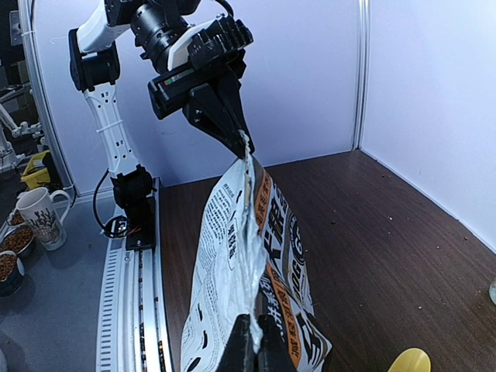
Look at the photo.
**Question:** How much does the wrist need to advance for the fingertips to be even with the yellow scoop? Give it in m.
**Answer:** 0.072 metres

**Question:** Need the vertical delta between the gripper's pointing axis and the yellow scoop in end-effector coordinates. Give it in m.
**Answer:** down by 0.225 metres

**Question:** How far must I translate sideways so my jaws align with the yellow scoop? Give it in m.
**Answer:** right by 0.212 metres

